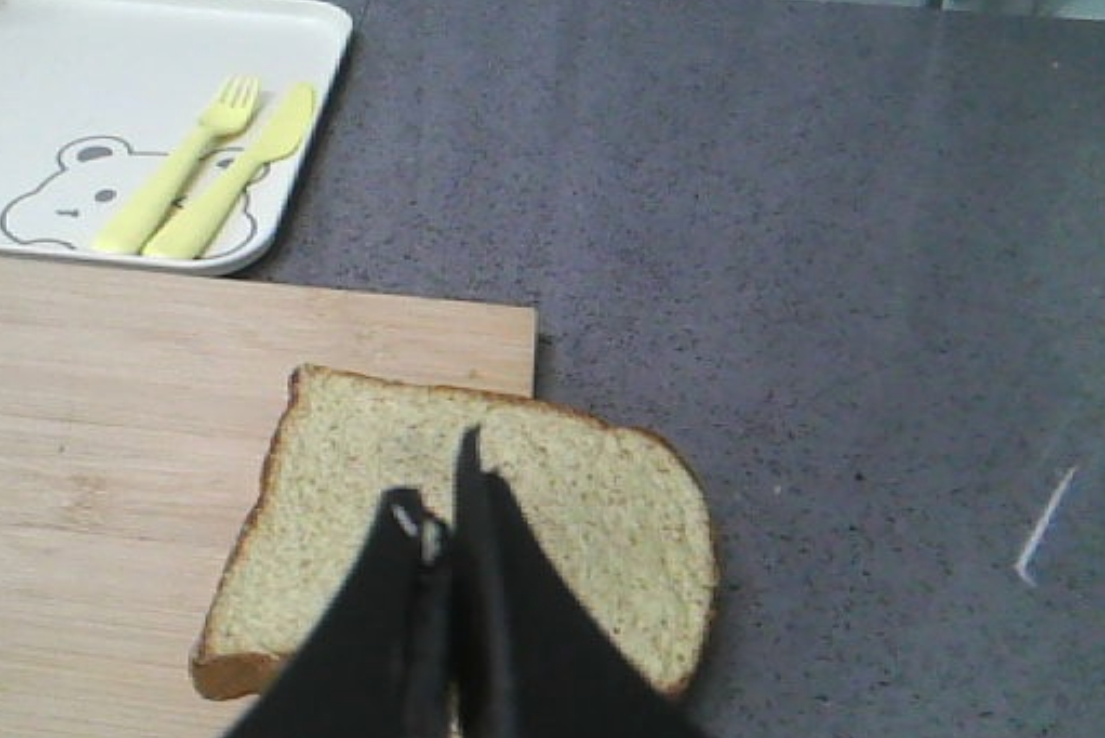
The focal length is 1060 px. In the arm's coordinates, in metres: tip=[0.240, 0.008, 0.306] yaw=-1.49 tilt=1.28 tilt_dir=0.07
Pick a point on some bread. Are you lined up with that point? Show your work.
Bread: pixel (610, 498)
Spot straight below the gripper: below the image
Gap right in the image ≈ 0.053 m
Gap up in the image ≈ 0.151 m
Image right, in the arm's axes = (cos(yaw), sin(yaw)) = (cos(-1.49), sin(-1.49)) = (0.081, -0.997)
Image up, in the arm's axes = (-sin(yaw), cos(yaw)) = (0.997, 0.081)
Move = gap right × image right + gap up × image up = 0.053 × (0.081, -0.997) + 0.151 × (0.997, 0.081) = (0.155, -0.041) m
Target = tip + move = (0.240, 0.008) + (0.155, -0.041) = (0.395, -0.033) m
Length of the move = √(0.155² + (-0.041)²) = 0.160 m
Lined up (within 0.02 m)? 0.160 ≥ 0.02, so no
